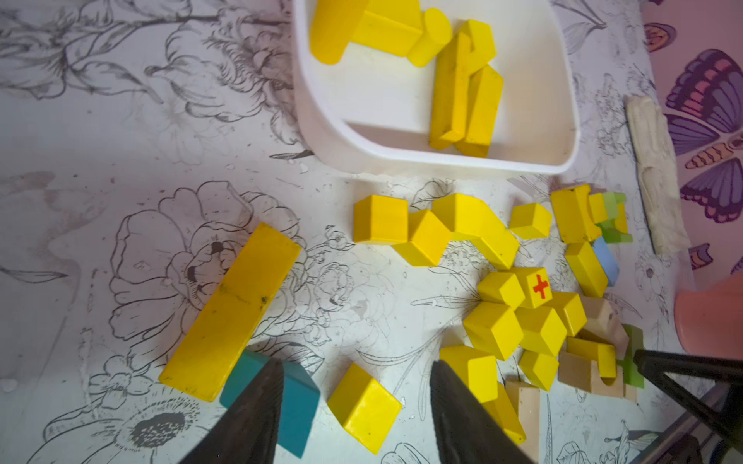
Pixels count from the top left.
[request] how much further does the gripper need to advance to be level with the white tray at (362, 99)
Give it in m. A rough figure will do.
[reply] Around 0.17 m.
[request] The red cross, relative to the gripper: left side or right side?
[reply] Right.
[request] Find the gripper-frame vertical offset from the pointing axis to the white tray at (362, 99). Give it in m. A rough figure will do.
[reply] Up 0.08 m.
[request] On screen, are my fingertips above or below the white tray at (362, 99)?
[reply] Below.
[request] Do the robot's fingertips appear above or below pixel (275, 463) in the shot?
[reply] Above.
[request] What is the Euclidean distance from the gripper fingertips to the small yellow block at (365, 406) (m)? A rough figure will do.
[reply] Around 0.08 m.
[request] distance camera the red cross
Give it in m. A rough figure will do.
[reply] Around 0.24 m.
